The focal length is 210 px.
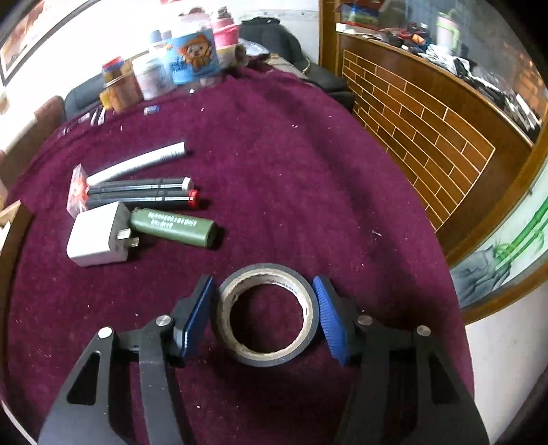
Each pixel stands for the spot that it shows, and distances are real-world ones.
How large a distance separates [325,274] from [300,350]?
0.175 feet

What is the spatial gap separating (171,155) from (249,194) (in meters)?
0.103

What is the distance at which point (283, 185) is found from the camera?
17.5cm

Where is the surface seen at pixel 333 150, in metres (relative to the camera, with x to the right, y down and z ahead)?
(0.066, -0.069, 0.181)

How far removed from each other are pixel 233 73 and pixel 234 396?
462 mm

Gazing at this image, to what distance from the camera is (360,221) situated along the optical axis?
0.480 feet

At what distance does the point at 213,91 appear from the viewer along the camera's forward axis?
0.315 metres

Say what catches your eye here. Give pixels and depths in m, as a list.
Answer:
- black tape roll [265, 313]: 0.119 m
- purple cloth [274, 164]: 0.190 m

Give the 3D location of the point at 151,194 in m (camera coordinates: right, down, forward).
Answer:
(-0.095, -0.026, 0.162)

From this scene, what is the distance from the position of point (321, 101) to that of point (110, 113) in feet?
1.566

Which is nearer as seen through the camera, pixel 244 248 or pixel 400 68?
pixel 244 248

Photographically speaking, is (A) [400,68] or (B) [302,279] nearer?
(B) [302,279]

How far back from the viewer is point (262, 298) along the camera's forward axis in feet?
0.407

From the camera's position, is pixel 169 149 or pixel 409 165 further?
pixel 409 165

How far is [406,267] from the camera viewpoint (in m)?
0.116

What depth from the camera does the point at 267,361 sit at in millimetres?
87

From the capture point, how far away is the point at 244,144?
21.2 cm

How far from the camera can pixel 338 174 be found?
0.563ft
